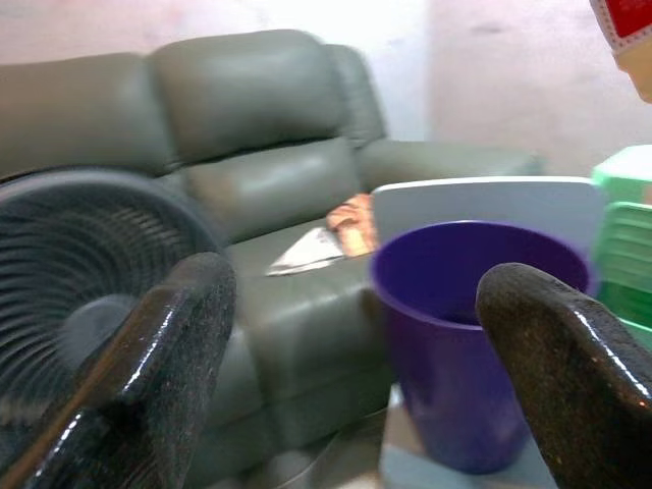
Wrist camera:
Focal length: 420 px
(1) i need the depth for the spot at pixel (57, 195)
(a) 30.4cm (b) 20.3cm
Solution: (a)
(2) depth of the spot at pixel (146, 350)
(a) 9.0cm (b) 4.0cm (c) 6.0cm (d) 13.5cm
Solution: (c)
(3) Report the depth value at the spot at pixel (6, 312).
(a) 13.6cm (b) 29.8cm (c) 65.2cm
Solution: (b)
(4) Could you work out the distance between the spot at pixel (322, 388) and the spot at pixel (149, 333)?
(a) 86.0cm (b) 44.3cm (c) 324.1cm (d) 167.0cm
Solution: (a)
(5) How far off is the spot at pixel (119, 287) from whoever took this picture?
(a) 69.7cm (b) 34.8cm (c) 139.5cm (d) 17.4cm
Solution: (b)
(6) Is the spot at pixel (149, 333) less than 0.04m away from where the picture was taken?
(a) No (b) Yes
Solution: (a)
